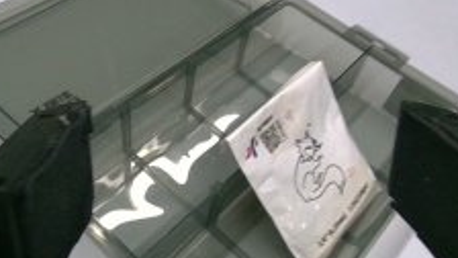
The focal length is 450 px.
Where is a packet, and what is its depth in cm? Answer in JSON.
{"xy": [305, 168], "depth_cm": 22.3}
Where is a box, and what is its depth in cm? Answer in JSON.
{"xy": [152, 35], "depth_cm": 30.3}
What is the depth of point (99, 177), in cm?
23.8
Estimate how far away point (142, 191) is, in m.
0.237
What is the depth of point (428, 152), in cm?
9.1
